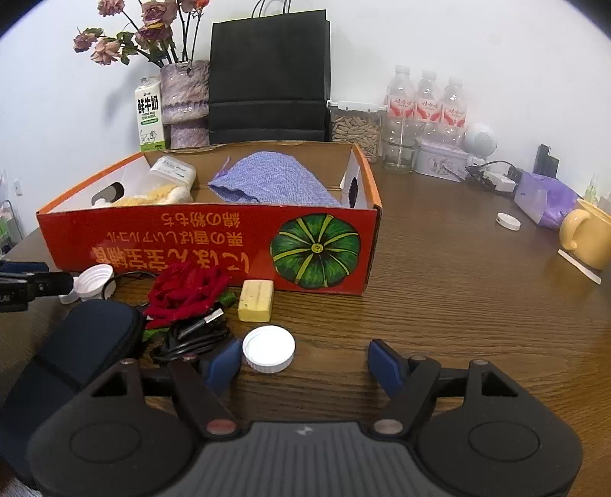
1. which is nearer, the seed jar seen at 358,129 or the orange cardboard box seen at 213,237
the orange cardboard box
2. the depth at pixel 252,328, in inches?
7.4 in
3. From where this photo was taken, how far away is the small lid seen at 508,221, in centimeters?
33.9 cm
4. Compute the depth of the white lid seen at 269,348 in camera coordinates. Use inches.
6.4 in
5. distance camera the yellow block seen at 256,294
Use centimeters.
19.7 cm
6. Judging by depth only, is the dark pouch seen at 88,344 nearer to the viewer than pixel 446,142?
yes
